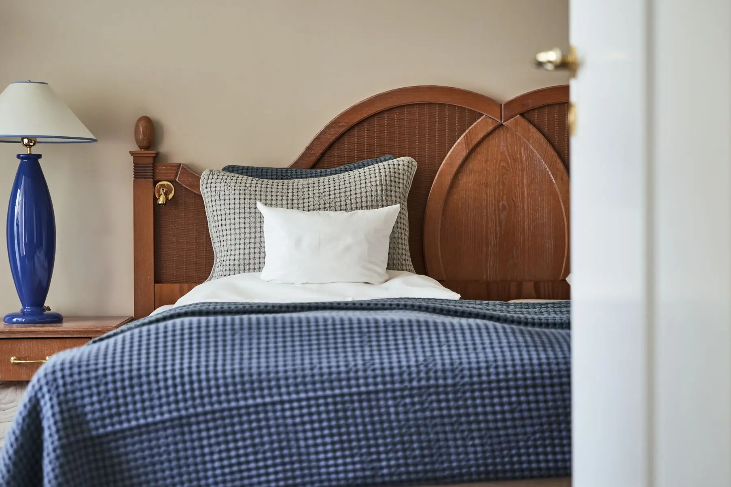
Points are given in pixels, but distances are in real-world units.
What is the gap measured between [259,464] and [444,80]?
1.98 metres

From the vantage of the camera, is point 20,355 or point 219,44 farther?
point 219,44

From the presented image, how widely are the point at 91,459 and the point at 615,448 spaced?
30.9 inches

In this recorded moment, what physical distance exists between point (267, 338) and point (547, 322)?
0.54 m

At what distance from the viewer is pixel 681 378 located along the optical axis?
0.64m

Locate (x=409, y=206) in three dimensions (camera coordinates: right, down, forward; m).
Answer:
(0.17, -0.15, 2.63)

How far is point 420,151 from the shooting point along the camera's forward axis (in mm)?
2643

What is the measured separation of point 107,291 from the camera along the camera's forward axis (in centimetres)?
259

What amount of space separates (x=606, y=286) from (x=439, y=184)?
1882 mm

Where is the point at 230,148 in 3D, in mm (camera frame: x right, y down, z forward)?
(-542, -380, 2622)

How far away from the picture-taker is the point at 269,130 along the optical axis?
2633mm

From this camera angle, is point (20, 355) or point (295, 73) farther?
point (295, 73)

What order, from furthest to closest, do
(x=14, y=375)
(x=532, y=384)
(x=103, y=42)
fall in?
(x=103, y=42)
(x=14, y=375)
(x=532, y=384)

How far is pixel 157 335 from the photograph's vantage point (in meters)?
1.15

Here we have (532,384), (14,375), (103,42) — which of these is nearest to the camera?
(532,384)

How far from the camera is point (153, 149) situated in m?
2.60

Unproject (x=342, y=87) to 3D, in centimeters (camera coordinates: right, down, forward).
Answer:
(-10, -63, 265)

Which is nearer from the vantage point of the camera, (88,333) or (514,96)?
(88,333)

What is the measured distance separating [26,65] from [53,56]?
0.11 metres

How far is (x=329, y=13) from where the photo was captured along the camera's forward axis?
265 centimetres

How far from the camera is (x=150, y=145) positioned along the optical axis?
101 inches

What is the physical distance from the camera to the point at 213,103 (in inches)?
103

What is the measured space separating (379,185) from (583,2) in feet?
5.08
